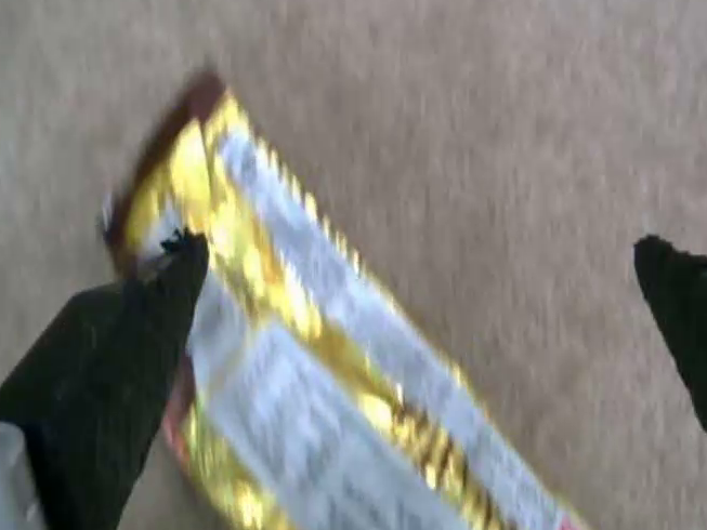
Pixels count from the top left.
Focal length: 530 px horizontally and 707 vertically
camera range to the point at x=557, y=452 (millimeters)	180
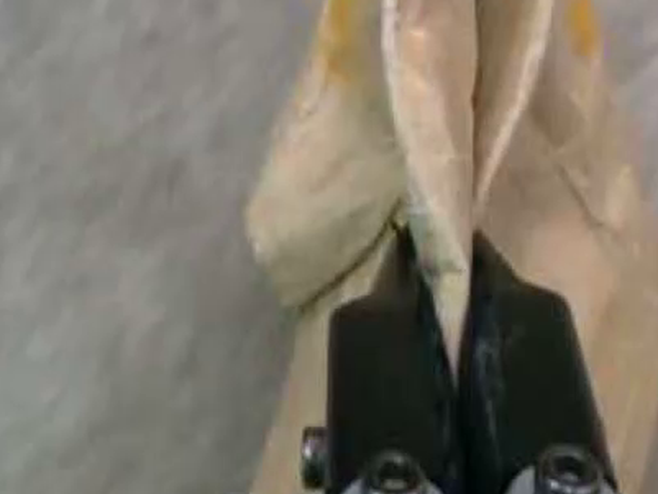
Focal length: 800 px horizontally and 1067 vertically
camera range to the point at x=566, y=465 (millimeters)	91
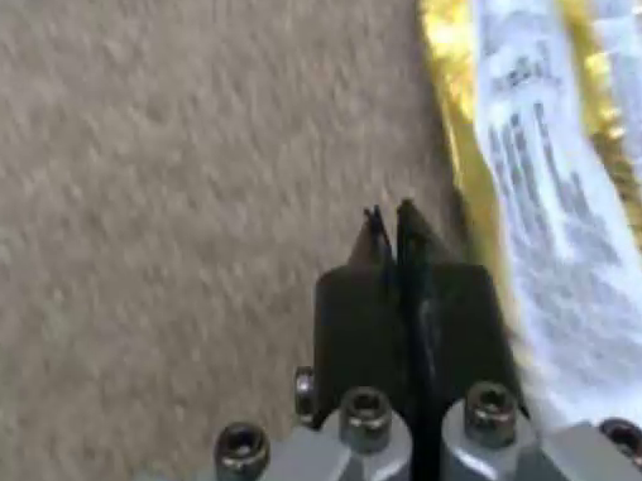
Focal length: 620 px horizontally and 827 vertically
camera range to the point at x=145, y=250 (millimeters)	144
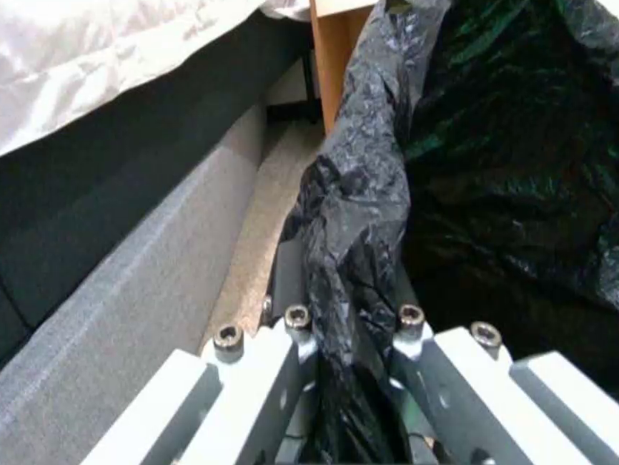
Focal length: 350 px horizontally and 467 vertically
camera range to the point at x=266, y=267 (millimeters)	681
